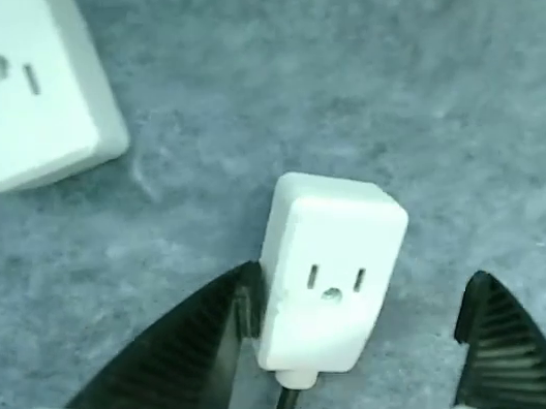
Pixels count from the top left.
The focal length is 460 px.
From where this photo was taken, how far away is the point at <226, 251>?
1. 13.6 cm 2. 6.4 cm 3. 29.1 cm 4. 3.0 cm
1. 13.6 cm
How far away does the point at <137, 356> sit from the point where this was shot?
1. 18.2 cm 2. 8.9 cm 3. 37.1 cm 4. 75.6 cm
2. 8.9 cm
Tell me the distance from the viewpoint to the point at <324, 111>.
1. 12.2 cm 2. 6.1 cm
1. 12.2 cm
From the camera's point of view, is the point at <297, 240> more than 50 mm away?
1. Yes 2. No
1. Yes
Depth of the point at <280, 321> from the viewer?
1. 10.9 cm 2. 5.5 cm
1. 10.9 cm
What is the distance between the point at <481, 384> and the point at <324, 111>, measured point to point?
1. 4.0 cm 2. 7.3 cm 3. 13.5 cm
2. 7.3 cm
